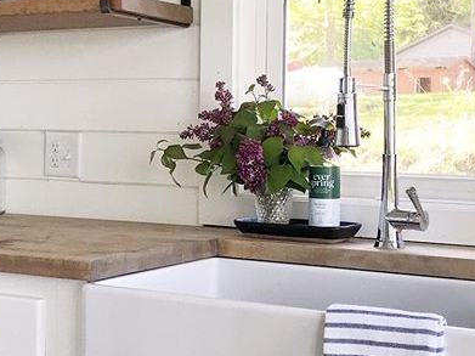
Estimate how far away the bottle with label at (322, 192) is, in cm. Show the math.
Opposite edges: (324, 164), (324, 227)
Real size ≈ 13.5 cm
Size in pixels = 227 - 164 = 63 px
Focal length ≈ 930 px
Distance = focal length · real size / size in pixels = 930 · 13.5 / 63 = 199.3 cm
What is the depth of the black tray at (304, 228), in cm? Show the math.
Opposite edges: (234, 225), (359, 232)
Real size ≈ 26.6 cm
Size in pixels = √((359 - 234)² + (232 - 225)²) = 125 px
Distance = focal length · real size / size in pixels = 930 · 26.6 / 125 = 197.9 cm
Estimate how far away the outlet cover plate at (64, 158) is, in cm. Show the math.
Opposite edges: (62, 131), (62, 179)
Real size ≈ 12.5 cm
Size in pixels = 179 - 131 = 48 px
Distance = focal length · real size / size in pixels = 930 · 12.5 / 48 = 242.2 cm
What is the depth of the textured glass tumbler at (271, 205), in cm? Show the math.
Opposite edges: (254, 207), (292, 207)
Real size ≈ 8.3 cm
Size in pixels = 292 - 254 = 38 px
Distance = focal length · real size / size in pixels = 930 · 8.3 / 38 = 203.1 cm
